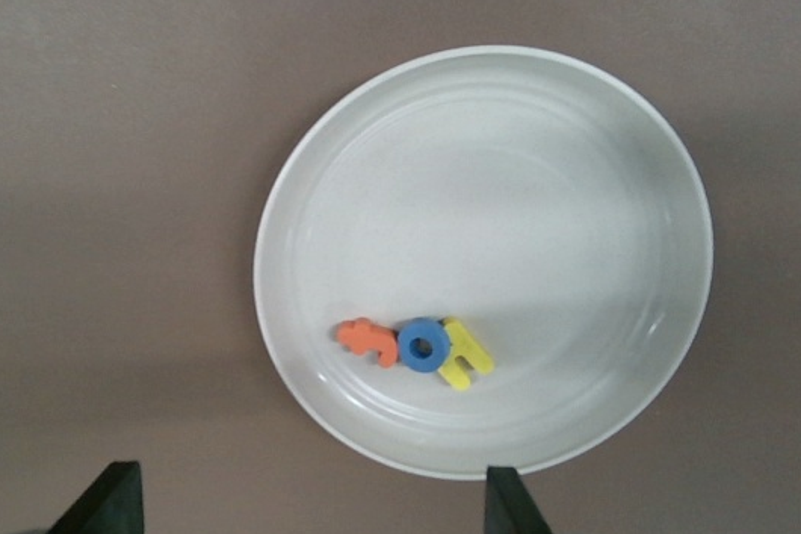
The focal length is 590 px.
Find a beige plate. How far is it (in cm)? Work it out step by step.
Location: (596, 173)
Opposite edges: (254, 263), (712, 263)
Size in the image = 712 - 254 = 458 px
Actual size ~ 19.6 cm
Distance from the camera = focal length * actual size / size in the image = 590 * 19.6 / 458 = 25.2 cm
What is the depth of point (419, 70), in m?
0.231
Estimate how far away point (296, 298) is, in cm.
26.9
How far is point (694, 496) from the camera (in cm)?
30.9
